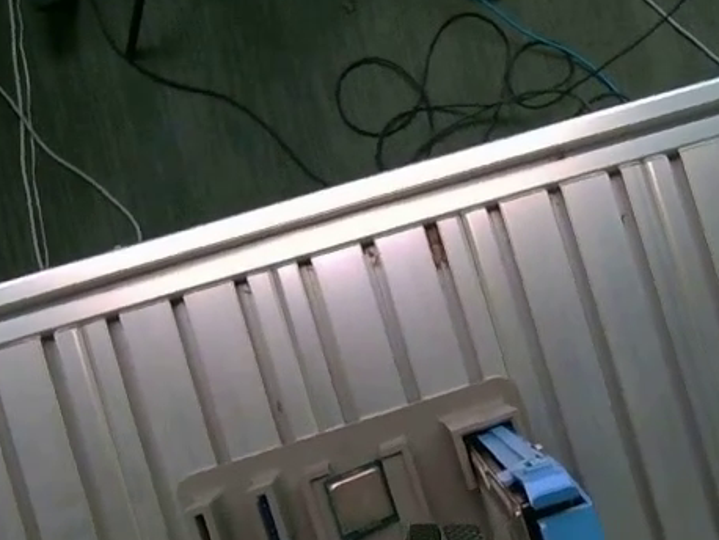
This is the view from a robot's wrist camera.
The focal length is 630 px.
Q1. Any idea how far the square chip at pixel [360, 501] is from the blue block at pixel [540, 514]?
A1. 0.16 meters

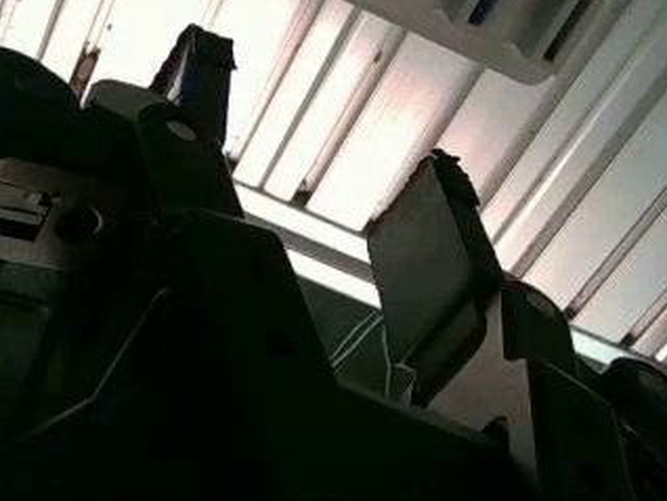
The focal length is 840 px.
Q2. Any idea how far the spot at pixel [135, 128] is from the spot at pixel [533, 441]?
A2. 0.06 meters

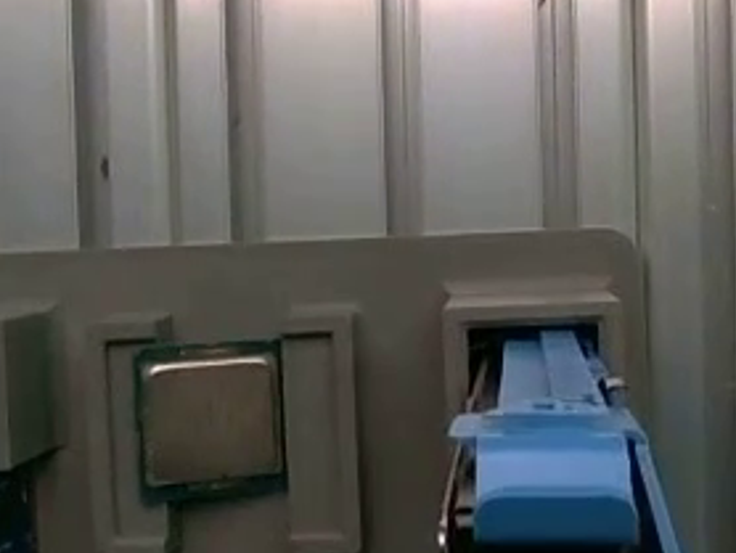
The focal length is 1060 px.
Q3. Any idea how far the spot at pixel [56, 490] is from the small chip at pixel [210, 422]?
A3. 0.05 meters

